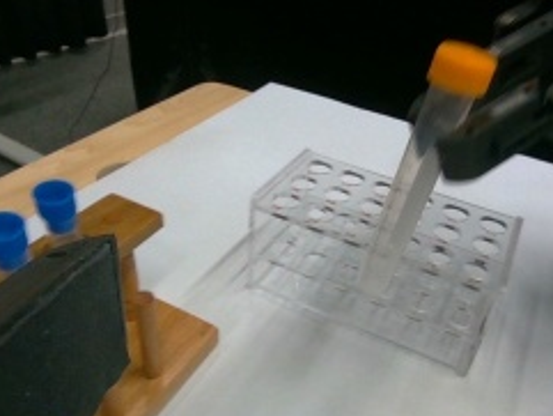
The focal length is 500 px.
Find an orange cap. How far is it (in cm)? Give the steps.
Position in the image: (464, 63)
Opposite edges: (435, 59), (489, 78)
Apparent span = sqrt((489 - 435)**2 + (78 - 59)**2) = 57 px
Actual span ~ 1.9 cm
Depth = focal length * actual span / apparent span = 500 * 1.9 / 57 = 16.7 cm
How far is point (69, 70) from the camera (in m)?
2.120
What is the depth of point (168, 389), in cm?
26.4
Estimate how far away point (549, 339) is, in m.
0.334
